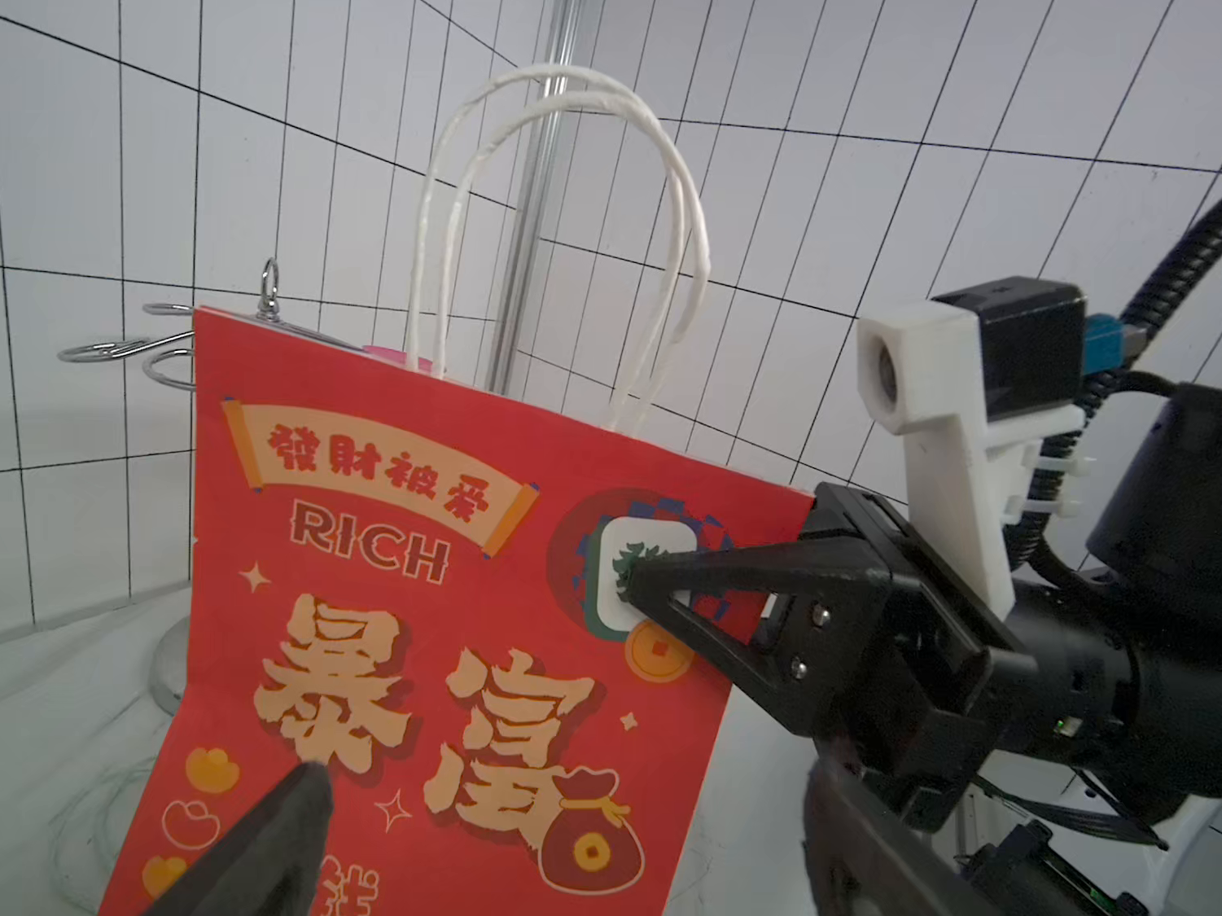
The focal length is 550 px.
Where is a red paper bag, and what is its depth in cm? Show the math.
Pixel: (422, 643)
Opposite edges: (190, 637), (717, 726)
Size in pixels = sqrt((717 - 190)^2 + (726 - 637)^2) = 534 px
Actual size ≈ 21.1 cm
Depth = focal length * actual size / size in pixels = 550 * 21.1 / 534 = 21.7 cm
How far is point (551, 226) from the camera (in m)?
0.815
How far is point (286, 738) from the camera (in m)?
0.222
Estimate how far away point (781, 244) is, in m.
0.648
